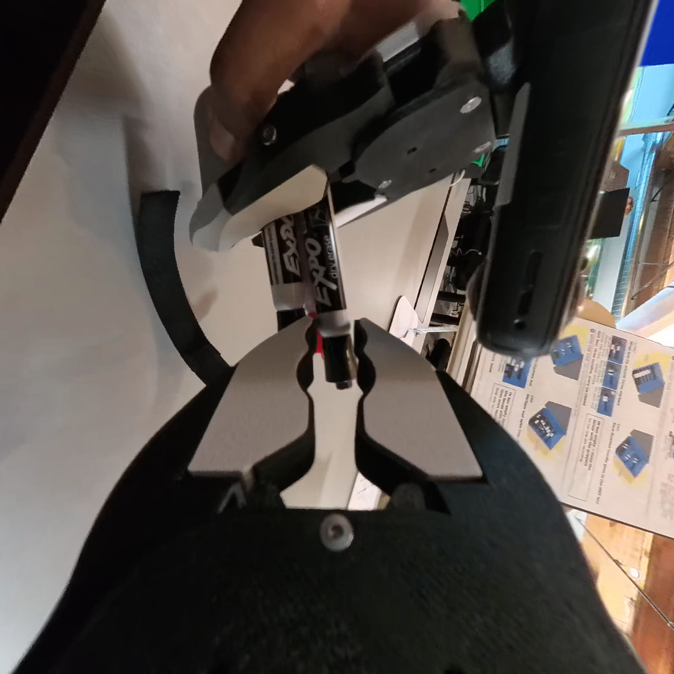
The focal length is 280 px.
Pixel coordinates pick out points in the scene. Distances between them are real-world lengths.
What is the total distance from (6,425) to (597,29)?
252 mm

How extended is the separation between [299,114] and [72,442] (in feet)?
0.639

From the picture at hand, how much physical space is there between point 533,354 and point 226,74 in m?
0.135

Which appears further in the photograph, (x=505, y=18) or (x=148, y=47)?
(x=148, y=47)

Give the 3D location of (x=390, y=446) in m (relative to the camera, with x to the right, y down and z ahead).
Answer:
(0.013, 0.027, 0.070)

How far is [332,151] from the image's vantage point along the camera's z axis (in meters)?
0.095

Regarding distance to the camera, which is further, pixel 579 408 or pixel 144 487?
pixel 579 408

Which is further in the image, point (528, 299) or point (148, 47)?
point (148, 47)

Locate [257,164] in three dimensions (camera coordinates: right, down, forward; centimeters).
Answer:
(-2.6, -5.8, 9.5)

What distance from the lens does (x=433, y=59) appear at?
75mm

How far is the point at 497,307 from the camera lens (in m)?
0.093

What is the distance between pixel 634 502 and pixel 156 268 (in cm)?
67.8

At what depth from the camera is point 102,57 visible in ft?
0.434

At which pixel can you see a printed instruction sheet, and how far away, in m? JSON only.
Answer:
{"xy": [583, 412], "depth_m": 0.435}

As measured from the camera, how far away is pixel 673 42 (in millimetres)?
474

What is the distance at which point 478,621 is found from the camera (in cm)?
4.1

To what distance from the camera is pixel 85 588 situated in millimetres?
46

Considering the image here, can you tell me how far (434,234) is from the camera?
2.107ft
